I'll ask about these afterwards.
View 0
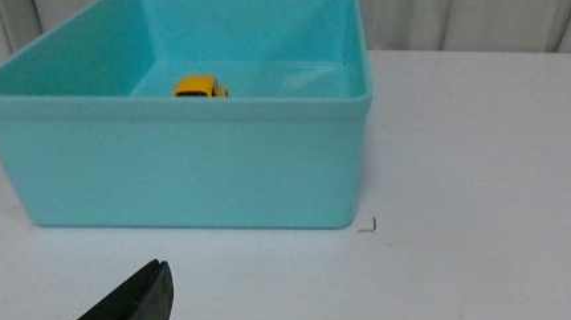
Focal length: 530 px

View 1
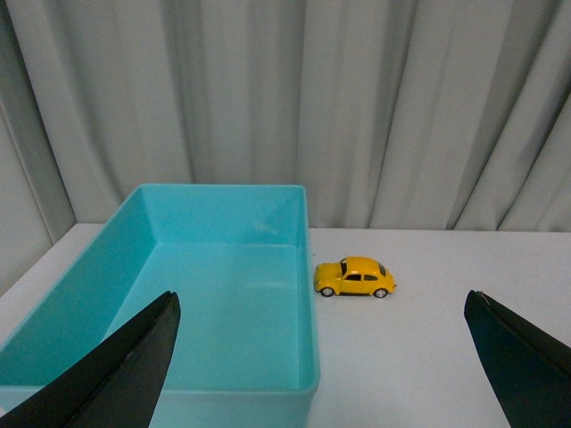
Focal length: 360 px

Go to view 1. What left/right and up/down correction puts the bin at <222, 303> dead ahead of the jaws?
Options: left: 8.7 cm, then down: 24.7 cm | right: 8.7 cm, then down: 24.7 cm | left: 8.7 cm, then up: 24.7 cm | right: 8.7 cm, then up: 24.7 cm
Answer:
left: 8.7 cm, then down: 24.7 cm
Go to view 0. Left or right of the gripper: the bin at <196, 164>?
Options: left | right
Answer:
left
